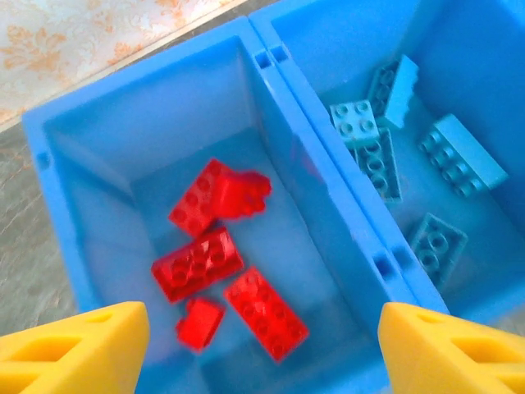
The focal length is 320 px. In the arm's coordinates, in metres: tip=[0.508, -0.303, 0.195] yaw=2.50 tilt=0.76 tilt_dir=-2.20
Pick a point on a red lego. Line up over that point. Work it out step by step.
Red lego: at (274, 323)
Spot straight below the gripper: (268, 308)
Offset right in the picture ≈ 0.003 m
Offset up in the picture ≈ -0.011 m
Picture right, in the arm's axes = (cos(yaw), sin(yaw)) = (cos(2.50), sin(2.50)) = (-0.801, 0.598)
Picture up, in the arm's axes = (-sin(yaw), cos(yaw)) = (-0.598, -0.801)
Move = offset right × picture right + offset up × picture up = 0.003 × (-0.801, 0.598) + (-0.011) × (-0.598, -0.801) = (0.004, 0.011) m
Goal = tip + move = (0.508, -0.303) + (0.004, 0.011) = (0.512, -0.292) m
Distance to move = √(0.004² + 0.011²) = 0.012 m
Lined up before moving (within 0.02 m)? 0.012 < 0.02, so yes
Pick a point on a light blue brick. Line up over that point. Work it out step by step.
Light blue brick: at (467, 166)
Spot straight below the gripper: (268, 308)
Offset right in the picture ≈ 0.156 m
Offset up in the picture ≈ 0.102 m
Picture right, in the arm's axes = (cos(yaw), sin(yaw)) = (cos(2.50), sin(2.50)) = (-0.801, 0.598)
Picture up, in the arm's axes = (-sin(yaw), cos(yaw)) = (-0.598, -0.801)
Move = offset right × picture right + offset up × picture up = 0.156 × (-0.801, 0.598) + 0.102 × (-0.598, -0.801) = (-0.186, 0.012) m
Goal = tip + move = (0.508, -0.303) + (-0.186, 0.012) = (0.322, -0.291) m
Distance to move = √((-0.186)² + 0.012²) = 0.186 m
Lined up before moving (within 0.02 m)? 0.186 ≥ 0.02, so no
